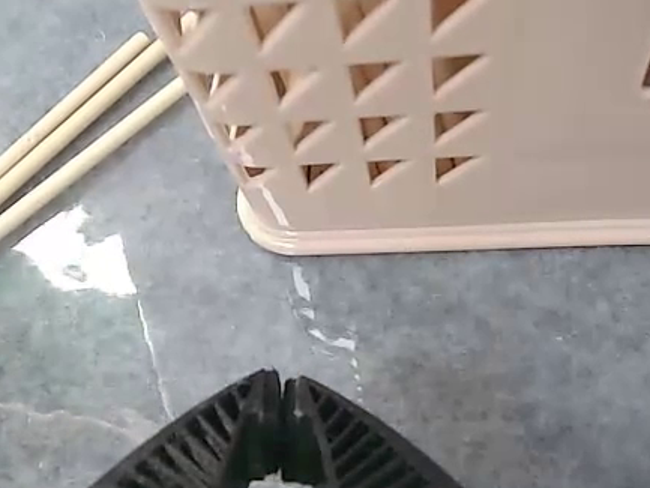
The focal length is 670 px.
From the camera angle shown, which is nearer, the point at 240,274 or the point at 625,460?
the point at 625,460

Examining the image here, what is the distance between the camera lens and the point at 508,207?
16.9 centimetres

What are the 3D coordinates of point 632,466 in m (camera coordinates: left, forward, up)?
(-0.070, 0.150, -0.050)

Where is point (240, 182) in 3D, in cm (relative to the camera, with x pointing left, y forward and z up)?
(2.1, 17.0, 1.5)

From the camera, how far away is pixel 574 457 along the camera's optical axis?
0.153 metres

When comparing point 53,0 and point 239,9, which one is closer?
point 239,9

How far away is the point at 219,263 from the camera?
195 millimetres

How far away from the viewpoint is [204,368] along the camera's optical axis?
0.180 meters

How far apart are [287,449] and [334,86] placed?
0.070 m

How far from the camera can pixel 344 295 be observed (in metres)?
0.184

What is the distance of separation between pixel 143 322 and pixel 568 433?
0.115 metres

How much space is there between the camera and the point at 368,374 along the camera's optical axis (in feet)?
0.563

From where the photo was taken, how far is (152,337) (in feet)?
0.614

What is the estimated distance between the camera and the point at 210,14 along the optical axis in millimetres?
119

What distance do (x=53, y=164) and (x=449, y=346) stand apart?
0.465 feet

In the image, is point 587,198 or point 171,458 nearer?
point 171,458

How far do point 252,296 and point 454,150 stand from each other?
0.072 metres
